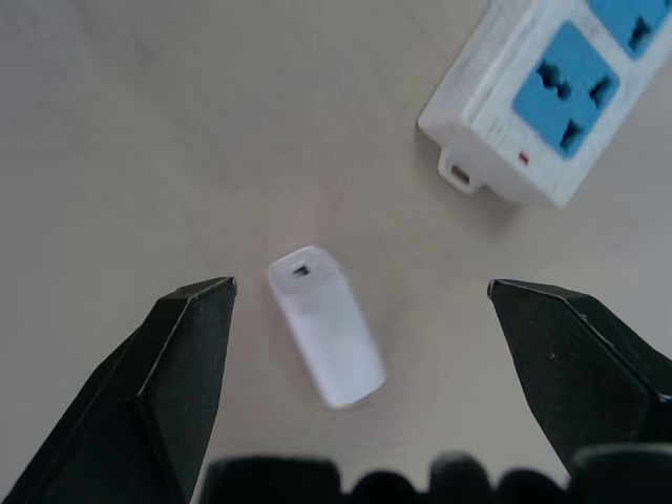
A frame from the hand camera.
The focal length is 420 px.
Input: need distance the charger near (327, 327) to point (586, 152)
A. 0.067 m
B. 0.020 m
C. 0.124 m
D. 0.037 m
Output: C.
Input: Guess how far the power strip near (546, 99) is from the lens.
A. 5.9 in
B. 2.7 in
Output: A.
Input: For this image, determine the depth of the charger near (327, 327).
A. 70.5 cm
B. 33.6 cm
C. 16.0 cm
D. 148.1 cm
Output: C.
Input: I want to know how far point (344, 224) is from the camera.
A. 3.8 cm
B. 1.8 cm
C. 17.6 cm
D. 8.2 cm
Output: C.
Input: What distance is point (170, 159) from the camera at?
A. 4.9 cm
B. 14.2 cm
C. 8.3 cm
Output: B.
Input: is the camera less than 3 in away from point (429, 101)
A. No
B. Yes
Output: A.
